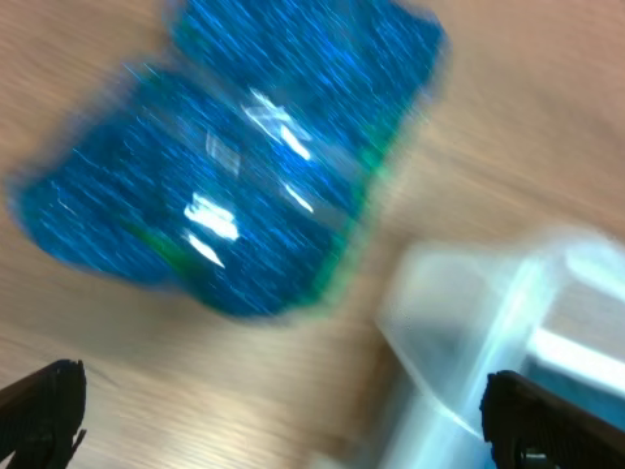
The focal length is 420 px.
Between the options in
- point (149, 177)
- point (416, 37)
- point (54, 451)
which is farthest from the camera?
point (416, 37)

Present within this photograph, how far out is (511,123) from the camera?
0.967 feet

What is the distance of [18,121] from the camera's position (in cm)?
23.9

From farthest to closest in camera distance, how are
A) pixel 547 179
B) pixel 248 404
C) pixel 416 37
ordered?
pixel 547 179, pixel 248 404, pixel 416 37

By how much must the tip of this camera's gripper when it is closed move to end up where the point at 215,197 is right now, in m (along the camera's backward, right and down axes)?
(-0.152, -0.051, -0.056)

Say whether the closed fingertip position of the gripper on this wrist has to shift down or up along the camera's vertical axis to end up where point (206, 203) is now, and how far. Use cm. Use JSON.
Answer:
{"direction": "up", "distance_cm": 5.2}

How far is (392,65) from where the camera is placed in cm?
25.9

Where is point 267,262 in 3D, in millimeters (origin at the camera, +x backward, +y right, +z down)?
(-257, -28, 17)

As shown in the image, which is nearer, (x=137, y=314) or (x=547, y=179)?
(x=137, y=314)

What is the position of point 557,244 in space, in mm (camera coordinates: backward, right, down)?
(-309, 174, 7)

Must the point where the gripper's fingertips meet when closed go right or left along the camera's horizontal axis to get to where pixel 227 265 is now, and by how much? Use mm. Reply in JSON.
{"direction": "left", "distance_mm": 45}

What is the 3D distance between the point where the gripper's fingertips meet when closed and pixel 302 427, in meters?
0.22

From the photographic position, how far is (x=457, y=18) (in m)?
0.28

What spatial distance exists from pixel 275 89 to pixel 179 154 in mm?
68

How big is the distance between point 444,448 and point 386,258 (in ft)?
0.46

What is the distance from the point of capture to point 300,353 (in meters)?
0.28

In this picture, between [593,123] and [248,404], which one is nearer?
[248,404]

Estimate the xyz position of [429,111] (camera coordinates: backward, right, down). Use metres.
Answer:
(-0.283, 0.076, -0.081)

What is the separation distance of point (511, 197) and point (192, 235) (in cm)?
21.7

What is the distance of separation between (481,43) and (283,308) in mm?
218

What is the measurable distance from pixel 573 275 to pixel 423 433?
0.511ft

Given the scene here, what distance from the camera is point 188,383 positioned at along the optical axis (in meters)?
0.27

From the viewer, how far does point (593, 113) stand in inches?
12.04

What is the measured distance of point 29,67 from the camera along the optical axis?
0.24m

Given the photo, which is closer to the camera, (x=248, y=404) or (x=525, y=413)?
(x=525, y=413)

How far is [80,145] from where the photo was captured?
0.24 meters

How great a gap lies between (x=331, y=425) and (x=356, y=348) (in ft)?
0.19
